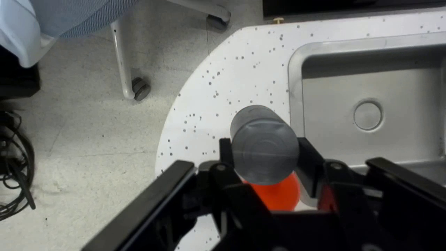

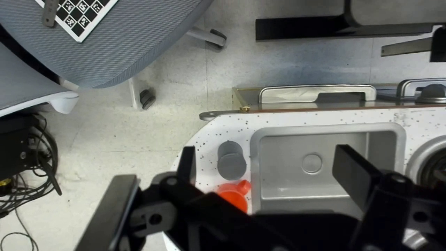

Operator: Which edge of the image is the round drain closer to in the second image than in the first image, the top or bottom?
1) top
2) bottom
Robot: 2) bottom
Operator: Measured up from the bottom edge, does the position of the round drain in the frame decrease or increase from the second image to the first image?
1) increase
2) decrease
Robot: 1) increase
